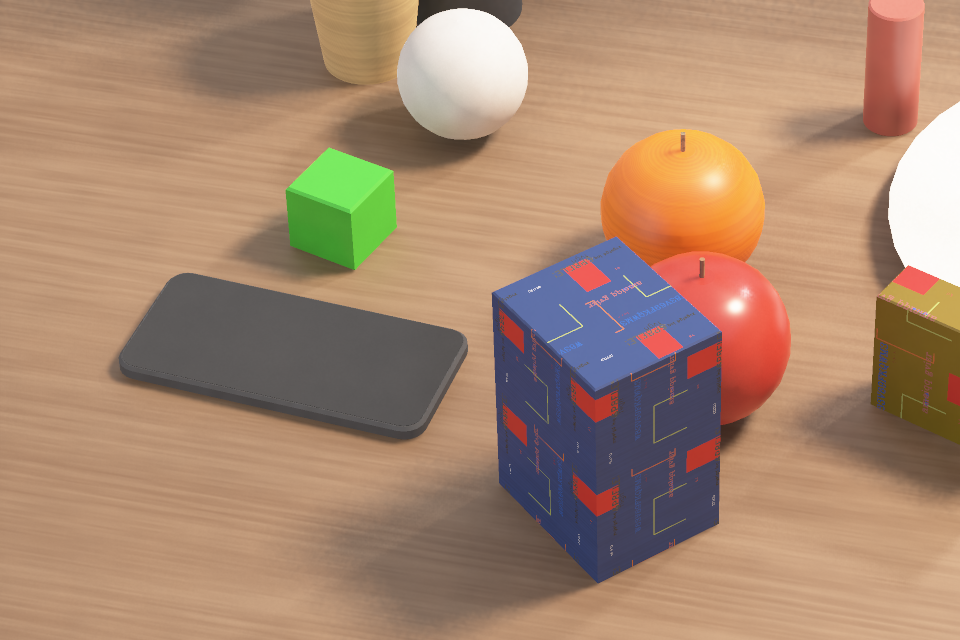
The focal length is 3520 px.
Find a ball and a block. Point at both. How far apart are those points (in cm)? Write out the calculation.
Ball: at (462, 74), depth ≈ 175.9 cm
Block: at (341, 208), depth ≈ 170.7 cm
Offset in the image plane ≈ 9.0 cm
Depth offset = 175.9 − 170.7 = 5.2 cm
Total distance = √(offset in the image plane² + depth offset²) = √(9.0² + 5.2²) = 10.4 cm
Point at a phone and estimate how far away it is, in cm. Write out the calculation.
Pixel: (295, 355)
Edges: (140, 322), (447, 388)
Apparent size = √((447 − 140)² + (388 − 322)²) = 314 px
Actual size ≈ 15.7 cm
Depth = focal length × actual size / apparent size = 3520 × 15.7 / 314 = 176.0 cm
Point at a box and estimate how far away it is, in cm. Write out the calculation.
Pixel: (608, 407)
Edges: (603, 242), (616, 574)
Apparent size = √((616 − 603)² + (574 − 242)²) = 332 px
Actual size ≈ 14.7 cm
Depth = focal length × actual size / apparent size = 3520 × 14.7 / 332 = 155.9 cm
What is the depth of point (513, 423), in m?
1.570
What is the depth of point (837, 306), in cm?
169.7
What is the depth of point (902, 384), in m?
1.621
